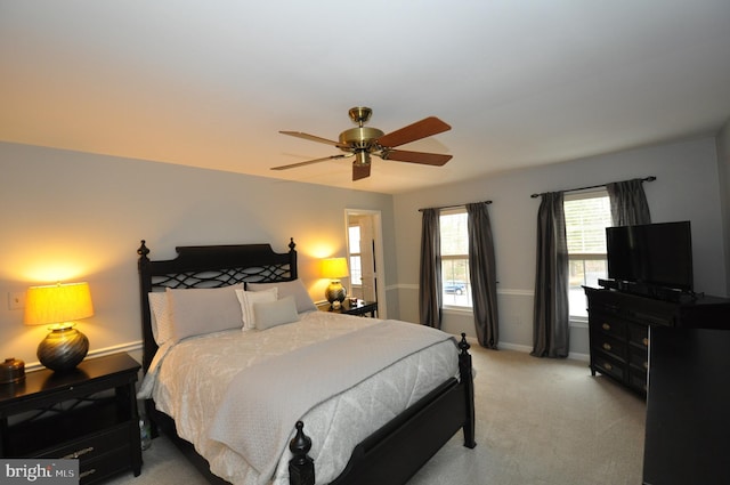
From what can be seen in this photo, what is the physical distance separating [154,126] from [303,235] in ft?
7.51

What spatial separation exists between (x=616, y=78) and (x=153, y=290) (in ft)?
12.7

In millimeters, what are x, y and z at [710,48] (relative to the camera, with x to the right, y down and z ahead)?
(1745, -981, 1692)

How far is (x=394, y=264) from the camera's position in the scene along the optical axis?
230 inches

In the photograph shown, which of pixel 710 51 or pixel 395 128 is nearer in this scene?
pixel 710 51

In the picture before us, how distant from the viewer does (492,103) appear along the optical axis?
7.26 ft

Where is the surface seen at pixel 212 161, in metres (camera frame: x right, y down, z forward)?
(-1.49, -0.79, 3.28)

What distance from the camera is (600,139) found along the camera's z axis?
10.5 ft

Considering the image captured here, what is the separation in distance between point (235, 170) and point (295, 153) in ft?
3.19

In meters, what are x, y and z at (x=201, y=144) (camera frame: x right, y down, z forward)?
(-1.35, -0.81, 2.76)

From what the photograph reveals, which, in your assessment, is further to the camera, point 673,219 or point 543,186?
point 543,186

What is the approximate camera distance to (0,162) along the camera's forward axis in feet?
8.03

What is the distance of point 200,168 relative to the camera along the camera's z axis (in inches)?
137

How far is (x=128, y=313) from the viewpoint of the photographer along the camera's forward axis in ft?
9.68

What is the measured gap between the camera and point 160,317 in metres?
2.91

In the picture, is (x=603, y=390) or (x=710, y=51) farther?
(x=603, y=390)

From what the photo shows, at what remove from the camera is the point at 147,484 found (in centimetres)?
227

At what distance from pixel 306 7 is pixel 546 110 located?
1.87 metres

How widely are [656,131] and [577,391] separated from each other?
253 centimetres

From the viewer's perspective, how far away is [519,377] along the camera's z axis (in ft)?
12.1

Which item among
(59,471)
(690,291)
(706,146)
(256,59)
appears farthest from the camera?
(706,146)

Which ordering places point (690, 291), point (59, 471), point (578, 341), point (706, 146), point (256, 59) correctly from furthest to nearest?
point (578, 341) > point (706, 146) > point (690, 291) > point (59, 471) > point (256, 59)

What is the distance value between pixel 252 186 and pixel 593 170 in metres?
4.00
